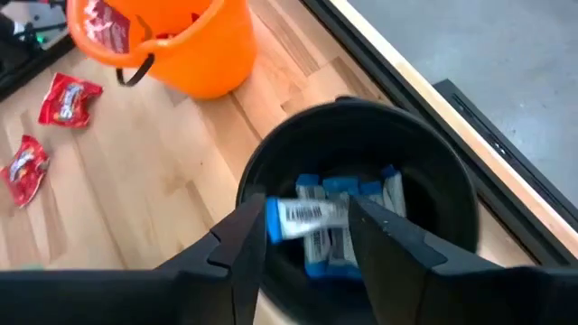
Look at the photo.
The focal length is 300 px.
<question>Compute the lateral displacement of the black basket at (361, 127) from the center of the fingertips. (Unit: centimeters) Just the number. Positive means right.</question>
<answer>4.6</answer>
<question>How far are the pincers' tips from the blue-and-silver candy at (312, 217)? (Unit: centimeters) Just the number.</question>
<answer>13.4</answer>
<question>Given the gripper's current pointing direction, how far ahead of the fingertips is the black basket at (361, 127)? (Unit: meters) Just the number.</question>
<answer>0.123</answer>
